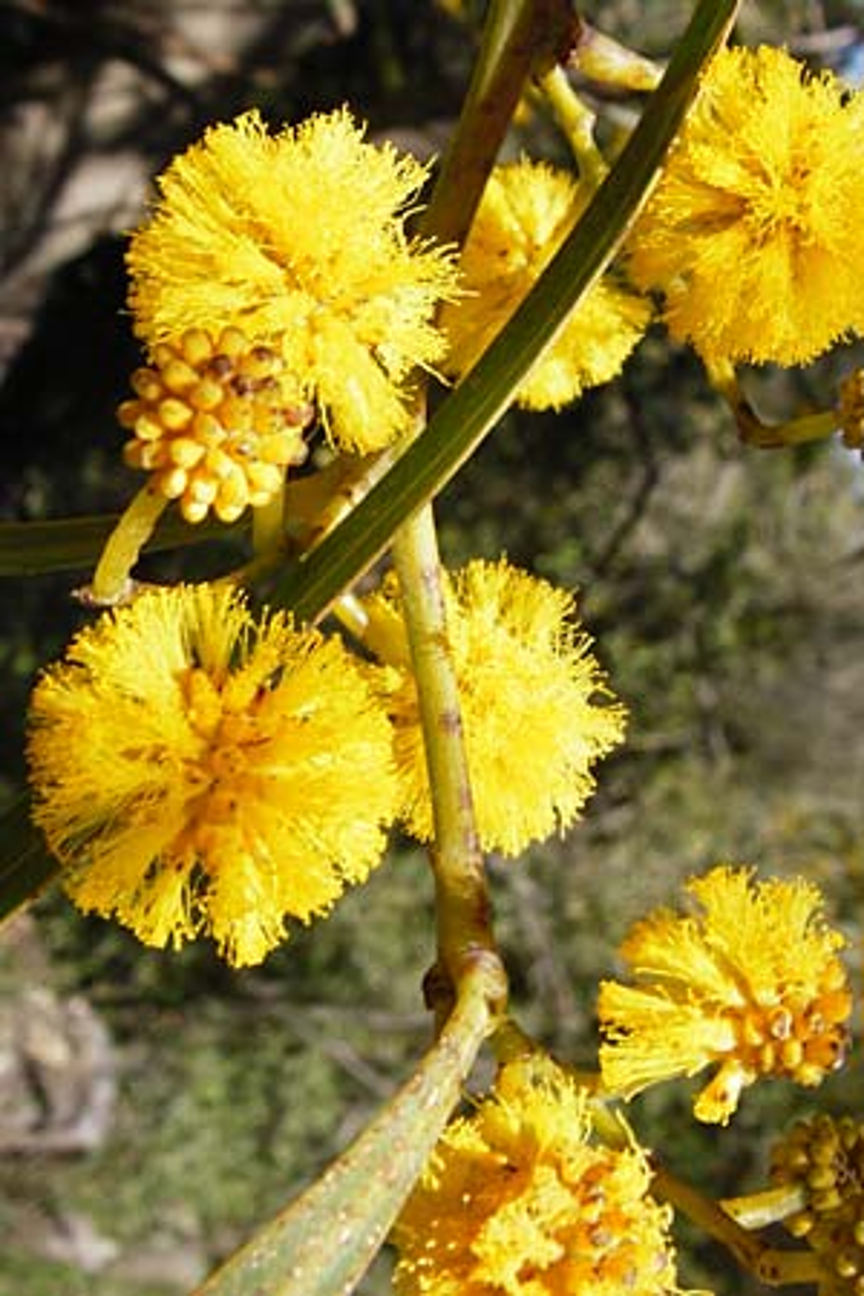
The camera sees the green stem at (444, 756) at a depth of 3.4 in.
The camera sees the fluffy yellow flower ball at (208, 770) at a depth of 3.4 in.
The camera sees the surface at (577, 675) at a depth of 4.0 in.
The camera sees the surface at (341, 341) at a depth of 3.4 in.
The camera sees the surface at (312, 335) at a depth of 3.4 in.
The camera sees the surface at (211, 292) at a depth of 3.3 in.
